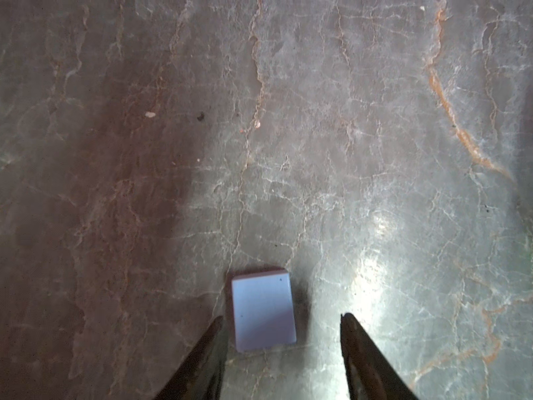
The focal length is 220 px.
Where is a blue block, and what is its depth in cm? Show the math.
Pixel: (261, 292)
Opposite edges: (234, 313), (293, 307)
Apparent span = sqrt((293 - 234)^2 + (313 - 307)^2) = 59 px
True span: about 2.8 cm
Distance from the camera = focal length * true span / apparent span = 220 * 2.8 / 59 = 10.4 cm
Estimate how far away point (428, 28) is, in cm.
15.5
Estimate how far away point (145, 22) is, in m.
0.144
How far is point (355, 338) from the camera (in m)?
0.078
